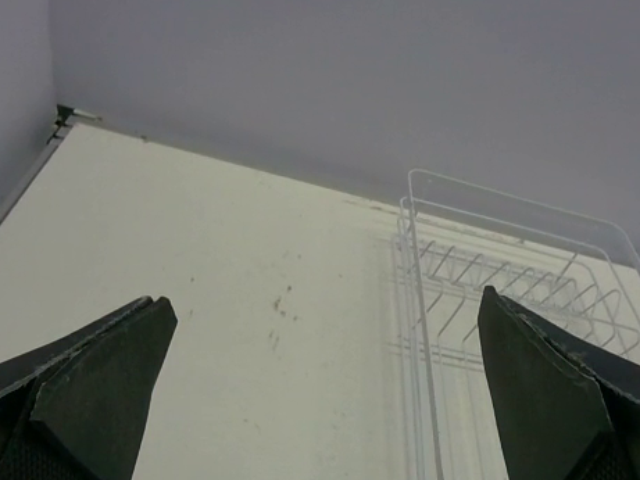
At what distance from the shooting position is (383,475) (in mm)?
485

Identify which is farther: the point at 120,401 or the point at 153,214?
the point at 153,214

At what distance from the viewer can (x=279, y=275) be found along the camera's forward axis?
630 mm

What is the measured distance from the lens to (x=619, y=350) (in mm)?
693

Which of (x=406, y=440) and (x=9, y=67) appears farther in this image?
(x=9, y=67)

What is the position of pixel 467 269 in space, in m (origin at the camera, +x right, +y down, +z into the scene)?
(0.197, 0.040, 0.714)

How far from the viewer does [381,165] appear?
2.600 feet

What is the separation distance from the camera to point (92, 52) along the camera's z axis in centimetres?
70.7

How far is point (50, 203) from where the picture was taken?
62.2 cm

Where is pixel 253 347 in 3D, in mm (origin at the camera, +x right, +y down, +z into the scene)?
(-67, 109, 549)

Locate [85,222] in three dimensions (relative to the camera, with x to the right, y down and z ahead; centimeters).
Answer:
(-26.0, -1.9, 61.5)

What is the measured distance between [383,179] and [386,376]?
0.339 meters

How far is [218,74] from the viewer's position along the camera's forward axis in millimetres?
714

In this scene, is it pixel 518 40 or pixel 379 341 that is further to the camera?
pixel 518 40

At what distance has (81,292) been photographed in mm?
546

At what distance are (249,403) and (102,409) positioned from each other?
1.339 feet

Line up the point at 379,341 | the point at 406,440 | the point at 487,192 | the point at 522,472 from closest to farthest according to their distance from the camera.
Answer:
the point at 522,472 < the point at 406,440 < the point at 379,341 < the point at 487,192

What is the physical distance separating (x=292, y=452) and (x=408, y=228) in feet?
1.217

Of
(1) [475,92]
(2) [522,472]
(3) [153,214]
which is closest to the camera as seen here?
(2) [522,472]

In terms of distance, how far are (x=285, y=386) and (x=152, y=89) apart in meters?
0.446

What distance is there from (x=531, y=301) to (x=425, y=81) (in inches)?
12.81

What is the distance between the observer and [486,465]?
1.695 ft

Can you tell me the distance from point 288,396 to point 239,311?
0.109m
